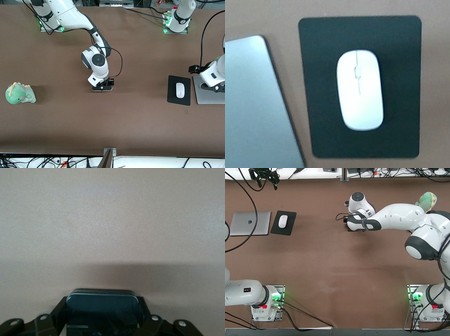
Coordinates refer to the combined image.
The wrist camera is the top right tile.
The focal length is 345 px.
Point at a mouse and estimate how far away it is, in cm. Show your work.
Position in the image: (360, 90)
Edge pixels: (356, 51), (363, 130)
Span in the image = sqrt((363 - 356)**2 + (130 - 51)**2) = 79 px
True span ~ 11.2 cm
Depth = focal length * true span / span in the image = 345 * 11.2 / 79 = 48.9 cm
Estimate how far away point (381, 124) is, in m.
0.504
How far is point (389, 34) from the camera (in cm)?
45.5
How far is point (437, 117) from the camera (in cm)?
49.8
